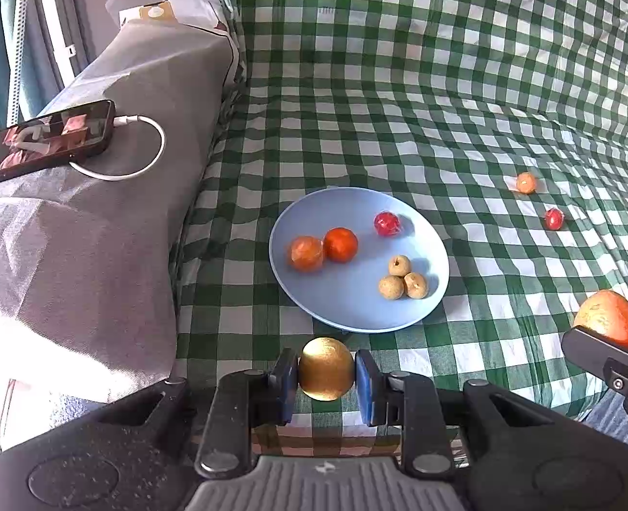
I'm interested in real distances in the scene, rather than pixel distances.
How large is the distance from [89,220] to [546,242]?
0.56 m

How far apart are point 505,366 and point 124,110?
47.5 cm

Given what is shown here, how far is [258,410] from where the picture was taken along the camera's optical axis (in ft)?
0.31

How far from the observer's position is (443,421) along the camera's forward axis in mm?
72

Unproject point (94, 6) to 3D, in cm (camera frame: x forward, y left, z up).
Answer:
(67.0, 61.0, 68.9)

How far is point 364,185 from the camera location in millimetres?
486

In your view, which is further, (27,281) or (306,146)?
(306,146)

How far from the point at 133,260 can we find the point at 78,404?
12.3 cm

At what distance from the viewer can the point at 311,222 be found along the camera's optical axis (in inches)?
16.50

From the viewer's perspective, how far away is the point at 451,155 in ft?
1.80

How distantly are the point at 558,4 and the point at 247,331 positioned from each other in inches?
35.01

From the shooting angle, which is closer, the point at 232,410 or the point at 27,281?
the point at 232,410

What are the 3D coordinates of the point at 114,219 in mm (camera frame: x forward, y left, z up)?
(254, 158, 29)

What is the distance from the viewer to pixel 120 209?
0.26 m

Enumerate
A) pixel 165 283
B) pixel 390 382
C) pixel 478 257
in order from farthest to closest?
pixel 478 257, pixel 165 283, pixel 390 382

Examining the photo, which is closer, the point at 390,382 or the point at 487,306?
the point at 390,382

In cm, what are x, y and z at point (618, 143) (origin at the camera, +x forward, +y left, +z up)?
(66.5, -80.4, 31.1)

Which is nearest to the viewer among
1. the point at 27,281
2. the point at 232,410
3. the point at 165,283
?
the point at 232,410

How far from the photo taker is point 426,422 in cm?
7.2

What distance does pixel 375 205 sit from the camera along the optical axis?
441 mm

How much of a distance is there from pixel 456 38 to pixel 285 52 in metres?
0.35

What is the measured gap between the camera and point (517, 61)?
615mm

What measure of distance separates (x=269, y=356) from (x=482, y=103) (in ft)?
2.20
